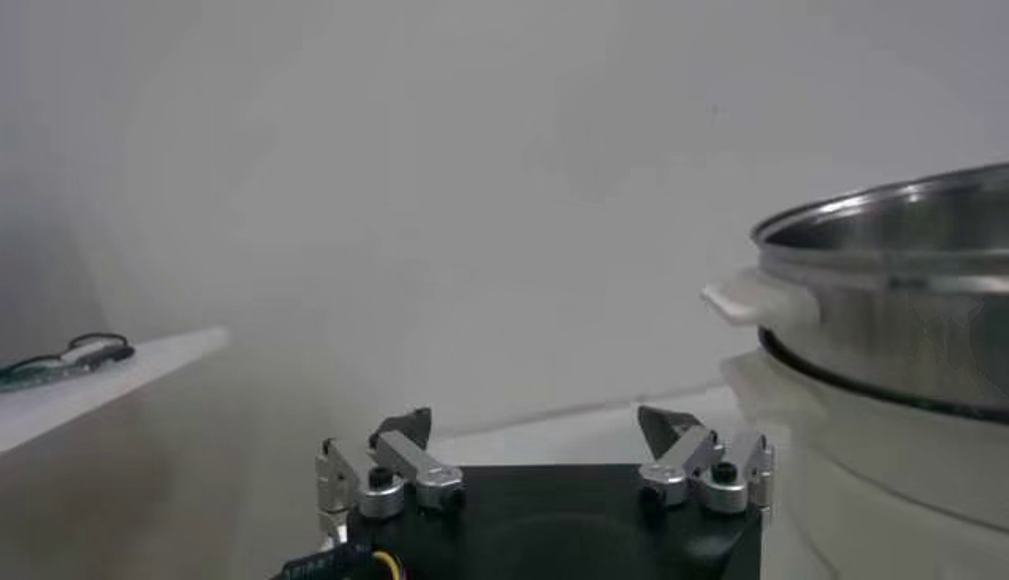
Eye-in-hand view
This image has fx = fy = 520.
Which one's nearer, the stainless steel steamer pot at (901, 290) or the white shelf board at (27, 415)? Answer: stainless steel steamer pot
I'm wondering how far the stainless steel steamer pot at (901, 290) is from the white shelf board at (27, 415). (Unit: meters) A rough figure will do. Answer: 0.55
